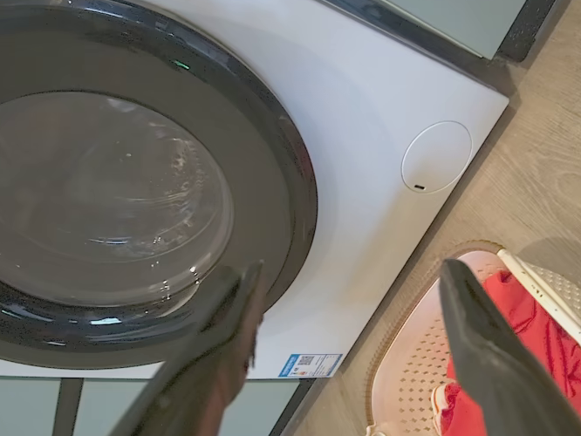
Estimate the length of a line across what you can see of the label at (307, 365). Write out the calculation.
True size ≈ 10.0 cm
Endpoints: (284, 365), (337, 365)
Size in pixels = 337 − 284 = 53 px
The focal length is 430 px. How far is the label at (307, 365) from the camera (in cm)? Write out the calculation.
Depth = focal length × true size ÷ size in pixels = 430 × 10.0 ÷ 53 = 81.1 cm
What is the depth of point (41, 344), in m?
0.542
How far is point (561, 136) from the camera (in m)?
0.545
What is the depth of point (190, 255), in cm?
57.6
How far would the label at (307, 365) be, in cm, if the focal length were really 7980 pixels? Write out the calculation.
Depth = focal length × true size ÷ size in pixels = 7980 × 10.0 ÷ 53 = 1505.7 cm
